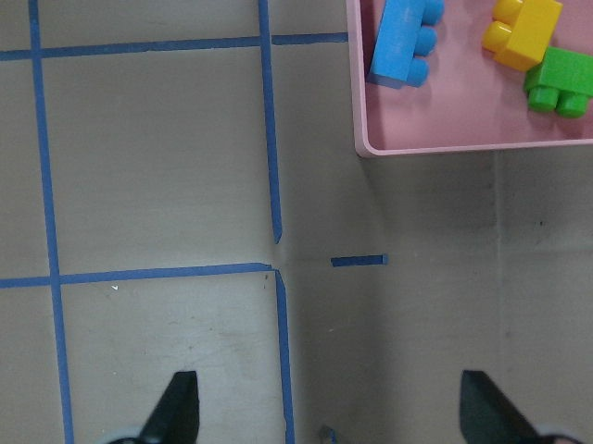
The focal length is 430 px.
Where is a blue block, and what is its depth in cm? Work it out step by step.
Position in the image: (406, 36)
Endpoints: (378, 34), (434, 48)
Size in the image = √((434 − 378)² + (48 − 34)²) = 58 px
Actual size ≈ 6.0 cm
Distance = focal length × actual size ÷ size in the image = 430 × 6.0 ÷ 58 = 44.5 cm
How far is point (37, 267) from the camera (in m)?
0.46
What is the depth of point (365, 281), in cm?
46.5
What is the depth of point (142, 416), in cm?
46.6
